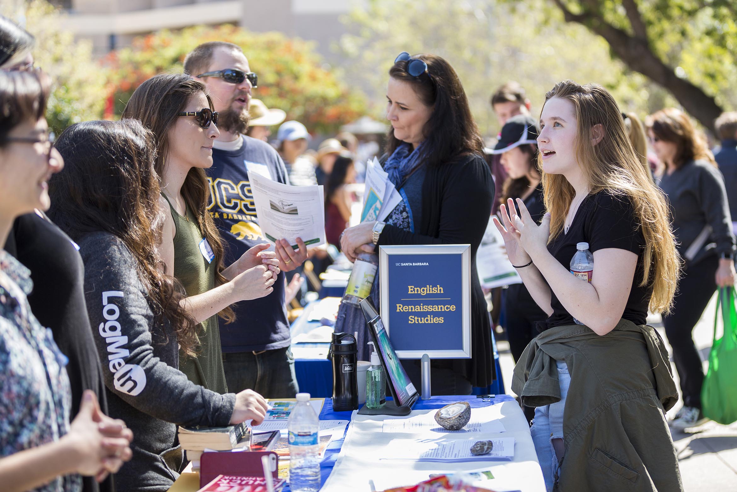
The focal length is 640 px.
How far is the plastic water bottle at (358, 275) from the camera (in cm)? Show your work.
Edges: (370, 253), (354, 304)
Actual span ≈ 22.3 cm
Span in the image = √((370 - 354)² + (304 - 253)²) = 53 px
Distance from the camera = focal length · actual span / span in the image = 640 · 22.3 / 53 = 269.3 cm
